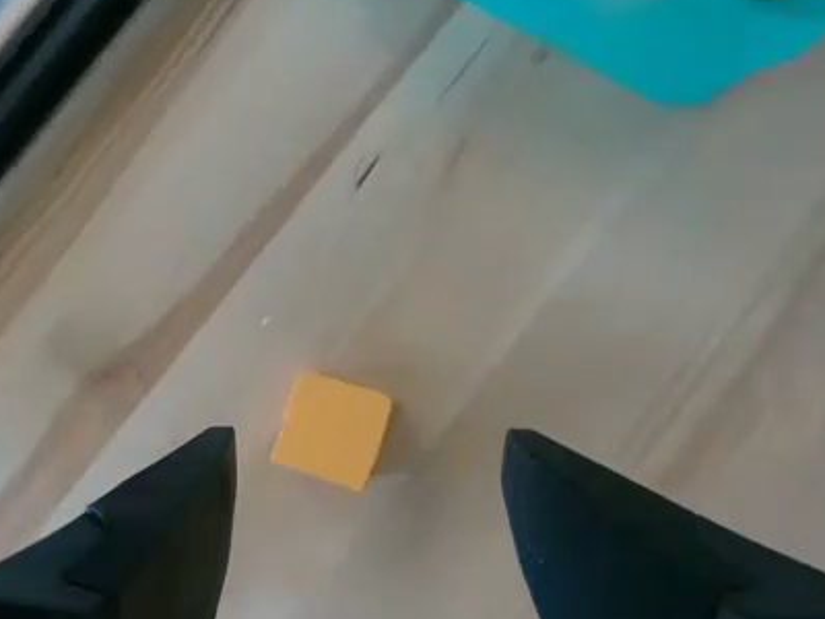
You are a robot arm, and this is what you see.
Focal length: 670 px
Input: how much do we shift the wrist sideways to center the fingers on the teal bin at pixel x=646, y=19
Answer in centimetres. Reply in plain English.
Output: Seen from the wrist camera, the teal bin at pixel x=646, y=19 is offset from the fingertips by 8.2 cm to the right.
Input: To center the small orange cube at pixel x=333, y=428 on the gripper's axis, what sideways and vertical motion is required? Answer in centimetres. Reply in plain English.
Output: The sideways and vertical offset from the gripper's axis to the small orange cube at pixel x=333, y=428 is 0.7 cm to the left and 3.6 cm down.
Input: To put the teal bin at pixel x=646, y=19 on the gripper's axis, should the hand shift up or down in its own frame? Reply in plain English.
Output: To aim directly at the teal bin at pixel x=646, y=19, the end effector must shift, in its own frame, up.
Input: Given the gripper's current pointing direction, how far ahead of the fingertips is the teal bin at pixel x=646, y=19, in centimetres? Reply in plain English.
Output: Along where the gripper points, the separation between its tips and the teal bin at pixel x=646, y=19 is 11.3 cm.
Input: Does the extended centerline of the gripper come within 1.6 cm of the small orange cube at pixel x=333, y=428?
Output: no
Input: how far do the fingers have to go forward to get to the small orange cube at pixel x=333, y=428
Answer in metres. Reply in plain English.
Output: The small orange cube at pixel x=333, y=428 lies ahead of the gripper tips, along the gripper axis, by 0.083 m.
